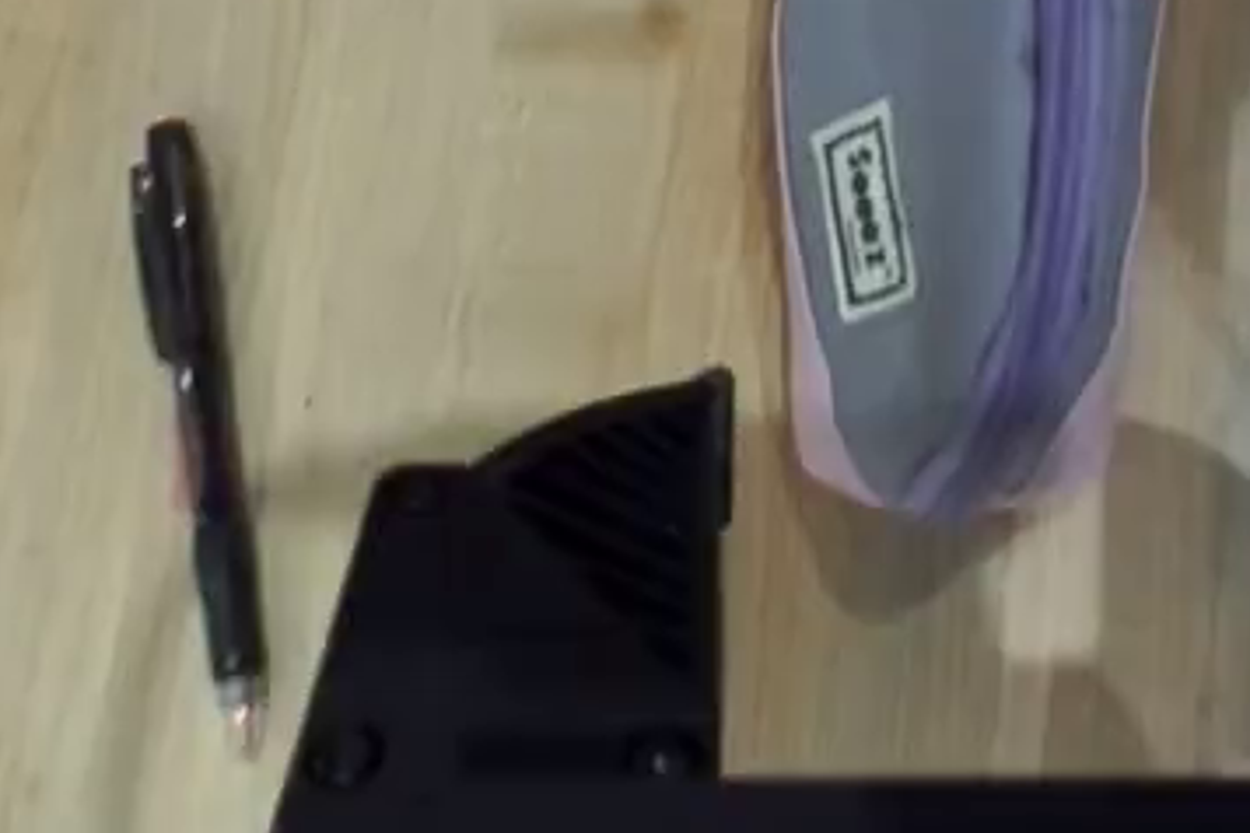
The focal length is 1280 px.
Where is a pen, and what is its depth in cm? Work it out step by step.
Pixel: (204, 435)
Opposite edges: (159, 124), (240, 735)
Span in the image = sqrt((240 - 159)**2 + (735 - 124)**2) = 616 px
Actual span ~ 14.0 cm
Depth = focal length * actual span / span in the image = 1280 * 14.0 / 616 = 29.1 cm
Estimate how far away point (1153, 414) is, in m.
0.303
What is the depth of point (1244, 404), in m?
0.304
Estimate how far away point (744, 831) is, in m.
0.086
